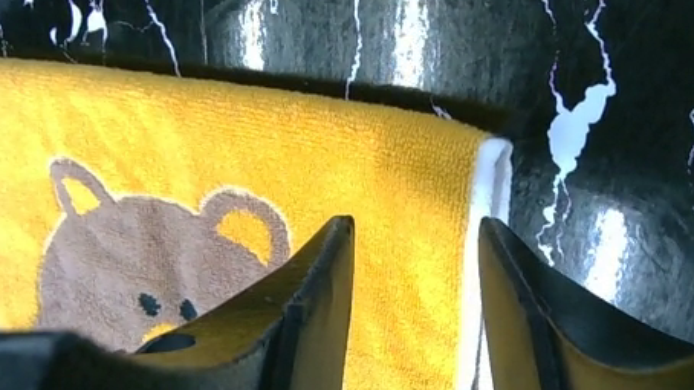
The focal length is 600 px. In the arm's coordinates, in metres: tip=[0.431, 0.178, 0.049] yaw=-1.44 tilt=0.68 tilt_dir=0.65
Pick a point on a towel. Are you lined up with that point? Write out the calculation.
Towel: at (118, 199)
Where the gripper would land if lowered straight down: (445, 198)
Error right in the image: about -0.134 m
Error up in the image: about -0.021 m
Image right, in the arm's axes = (cos(yaw), sin(yaw)) = (cos(-1.44), sin(-1.44)) = (0.130, -0.991)
Image up, in the arm's axes = (-sin(yaw), cos(yaw)) = (0.991, 0.130)
Move = error right * image right + error up * image up = -0.134 * (0.130, -0.991) + (-0.021) * (0.991, 0.130) = (-0.038, 0.130) m
New position = tip + move = (0.431, 0.178) + (-0.038, 0.130) = (0.393, 0.308) m
Length of the move = sqrt((-0.038)^2 + 0.130^2) = 0.135 m
Lined up (within 0.02 m)? 0.135 >= 0.02, so no
